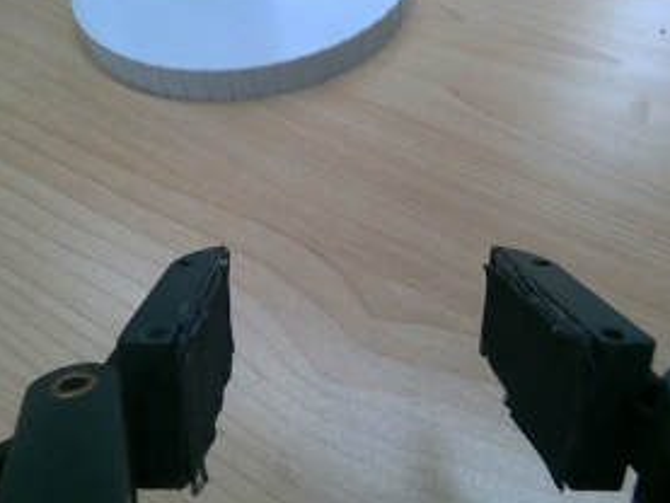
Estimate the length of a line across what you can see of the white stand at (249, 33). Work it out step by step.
Physical size ≈ 13.8 cm
Edges: (85, 33), (393, 33)
Size in pixels = 393 − 85 = 308 px
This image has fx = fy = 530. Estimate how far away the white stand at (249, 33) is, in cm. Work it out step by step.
Distance from the camera = focal length × physical size / size in pixels = 530 × 13.8 / 308 = 23.7 cm
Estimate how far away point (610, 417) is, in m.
0.072
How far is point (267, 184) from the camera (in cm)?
19.8
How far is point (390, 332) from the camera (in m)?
0.163
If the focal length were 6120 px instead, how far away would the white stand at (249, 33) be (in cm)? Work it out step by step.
Distance from the camera = focal length × physical size / size in pixels = 6120 × 13.8 / 308 = 274.2 cm
